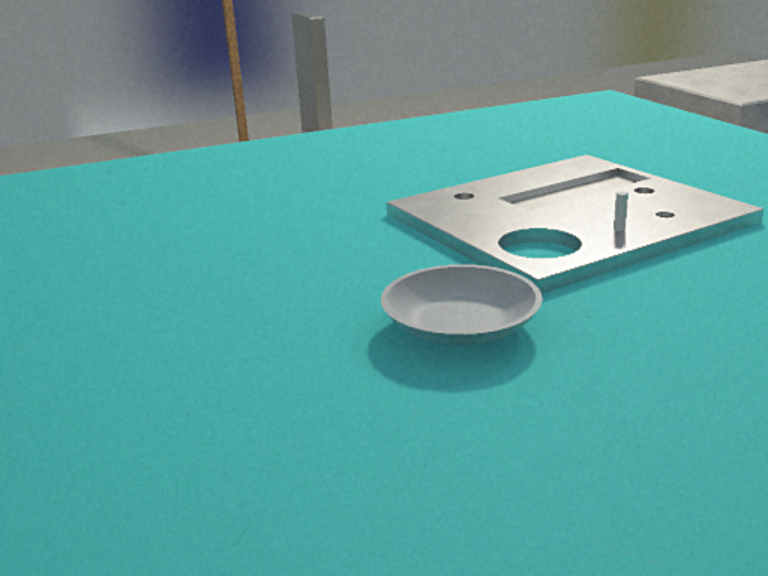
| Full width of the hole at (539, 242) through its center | 1.9 in |
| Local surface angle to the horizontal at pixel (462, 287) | 40 deg |
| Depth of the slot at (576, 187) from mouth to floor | 0.2 in |
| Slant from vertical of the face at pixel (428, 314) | 89 deg |
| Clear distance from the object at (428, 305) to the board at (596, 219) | 0.7 in |
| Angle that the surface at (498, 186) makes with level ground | 0 deg |
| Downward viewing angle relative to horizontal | 25 deg |
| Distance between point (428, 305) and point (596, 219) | 5.9 in |
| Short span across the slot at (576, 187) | 1.3 in |
